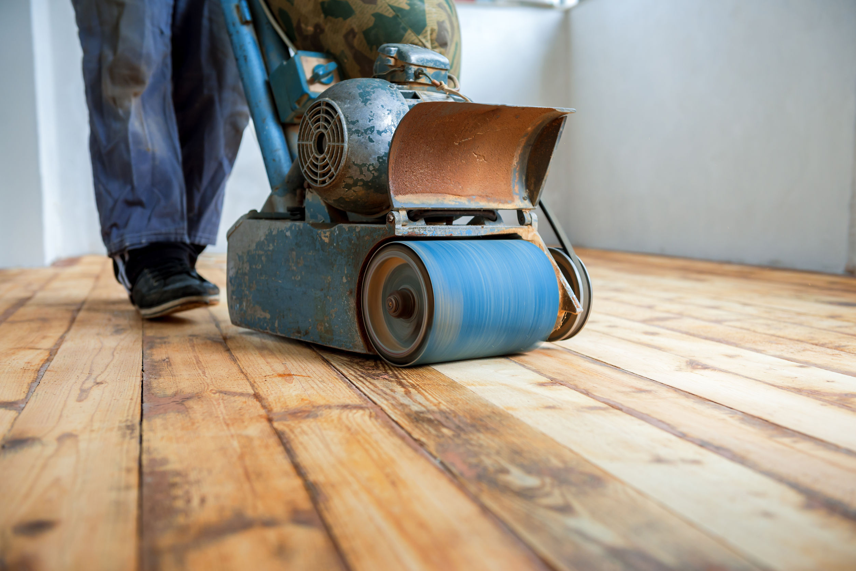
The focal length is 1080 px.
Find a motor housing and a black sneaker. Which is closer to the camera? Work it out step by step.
Motor housing: pixel (352, 143), depth ≈ 119.4 cm
Black sneaker: pixel (165, 280), depth ≈ 154.4 cm
Comparison: 119.4 < 154.4
Closer: motor housing
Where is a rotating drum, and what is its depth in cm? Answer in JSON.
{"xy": [458, 300], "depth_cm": 115.5}
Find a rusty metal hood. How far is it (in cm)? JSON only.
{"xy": [473, 156], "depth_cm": 125.9}
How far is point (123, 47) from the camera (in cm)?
152.1
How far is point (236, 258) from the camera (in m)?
1.403
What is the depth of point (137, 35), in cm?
152.8
